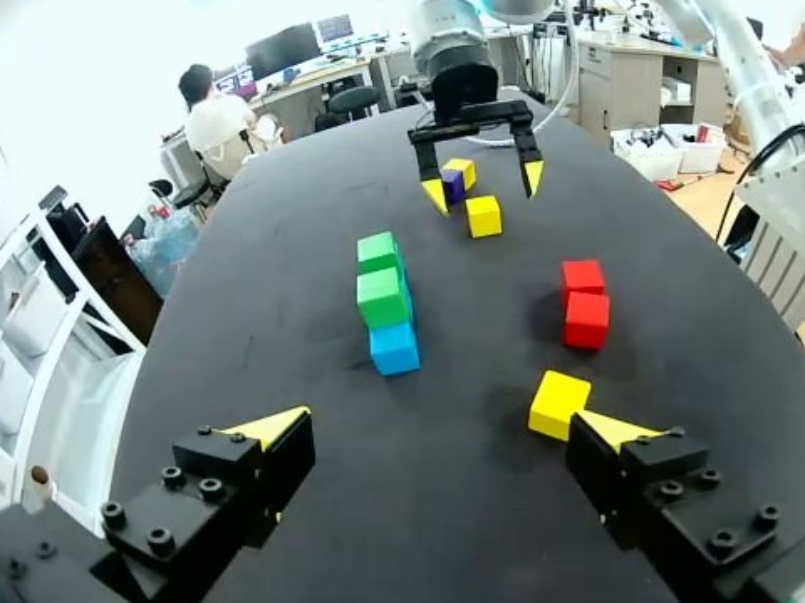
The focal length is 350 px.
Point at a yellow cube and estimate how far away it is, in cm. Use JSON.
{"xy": [562, 396], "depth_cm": 19.7}
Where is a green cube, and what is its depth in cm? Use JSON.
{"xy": [379, 290], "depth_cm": 24.3}
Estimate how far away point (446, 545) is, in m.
0.168
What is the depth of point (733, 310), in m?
0.238
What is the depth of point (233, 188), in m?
0.626
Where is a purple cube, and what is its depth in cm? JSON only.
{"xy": [453, 178], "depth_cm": 40.1}
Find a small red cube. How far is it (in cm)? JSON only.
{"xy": [587, 310], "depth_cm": 23.8}
